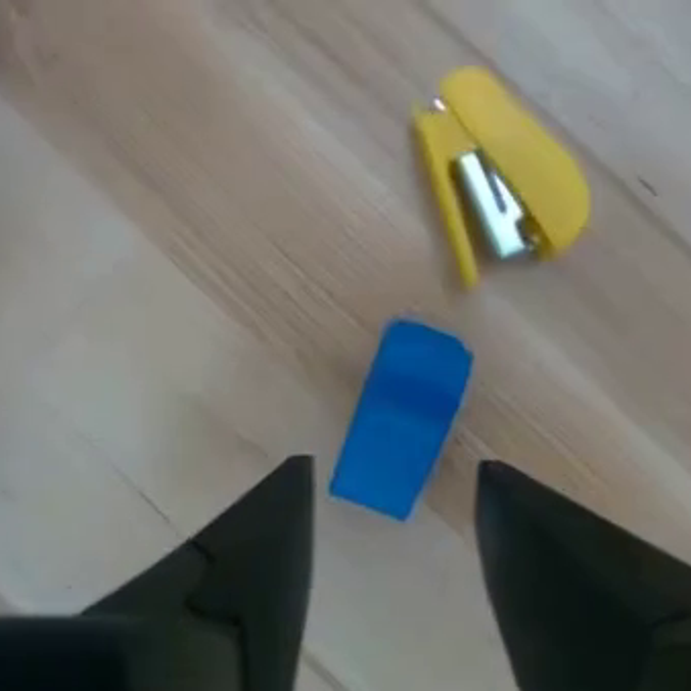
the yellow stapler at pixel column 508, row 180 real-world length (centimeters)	3.6
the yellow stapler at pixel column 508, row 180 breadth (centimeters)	2.4
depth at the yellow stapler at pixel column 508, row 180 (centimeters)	12.6
